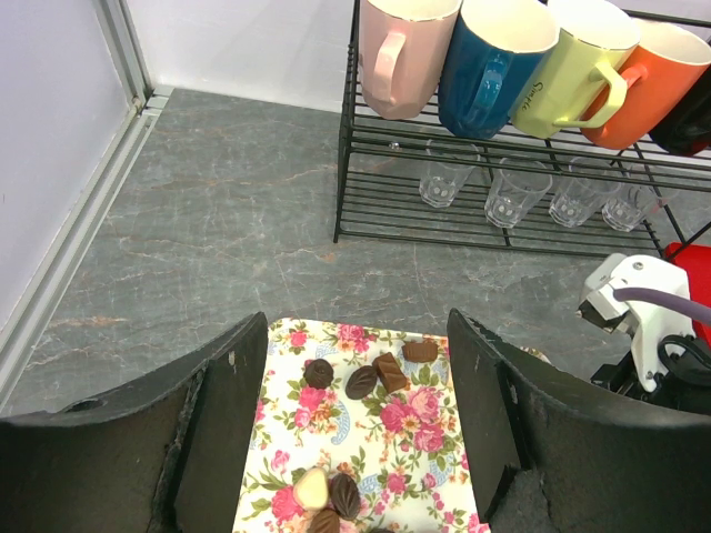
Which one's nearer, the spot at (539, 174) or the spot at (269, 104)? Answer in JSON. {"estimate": "spot at (539, 174)"}
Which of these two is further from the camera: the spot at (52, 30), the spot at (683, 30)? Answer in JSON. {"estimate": "spot at (52, 30)"}
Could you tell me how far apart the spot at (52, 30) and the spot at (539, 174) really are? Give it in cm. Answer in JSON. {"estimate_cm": 56.1}
